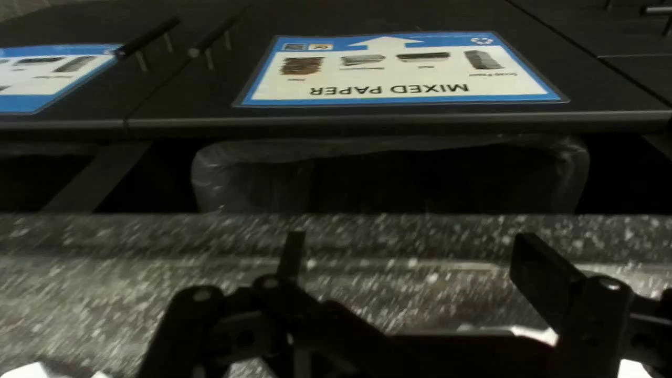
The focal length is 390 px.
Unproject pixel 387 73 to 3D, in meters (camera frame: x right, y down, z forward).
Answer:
(0.051, -0.121, 0.394)

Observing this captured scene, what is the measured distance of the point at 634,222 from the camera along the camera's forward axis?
18.0 centimetres

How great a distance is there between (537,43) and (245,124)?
1.167 feet

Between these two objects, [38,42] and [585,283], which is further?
[38,42]

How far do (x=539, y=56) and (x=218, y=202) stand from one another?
1.247 feet

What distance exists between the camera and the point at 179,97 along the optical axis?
1.208ft

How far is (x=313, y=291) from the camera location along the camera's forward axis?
18.7 cm

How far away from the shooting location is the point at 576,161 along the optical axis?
354mm

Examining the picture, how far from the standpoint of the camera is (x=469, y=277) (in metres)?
0.174

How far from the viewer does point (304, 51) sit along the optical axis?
0.468 meters

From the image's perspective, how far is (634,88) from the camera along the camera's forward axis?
0.337 m

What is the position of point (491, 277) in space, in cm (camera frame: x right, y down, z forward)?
(6.9, 3.9, 17.3)

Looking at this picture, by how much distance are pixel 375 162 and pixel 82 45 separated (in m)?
0.432

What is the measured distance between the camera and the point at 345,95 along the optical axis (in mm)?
352

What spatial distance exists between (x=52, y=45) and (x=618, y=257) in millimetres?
666

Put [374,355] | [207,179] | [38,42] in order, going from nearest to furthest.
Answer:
[374,355] < [207,179] < [38,42]

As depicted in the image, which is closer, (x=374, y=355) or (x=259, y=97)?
(x=374, y=355)

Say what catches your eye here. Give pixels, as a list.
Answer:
- clear liner (252, 175)
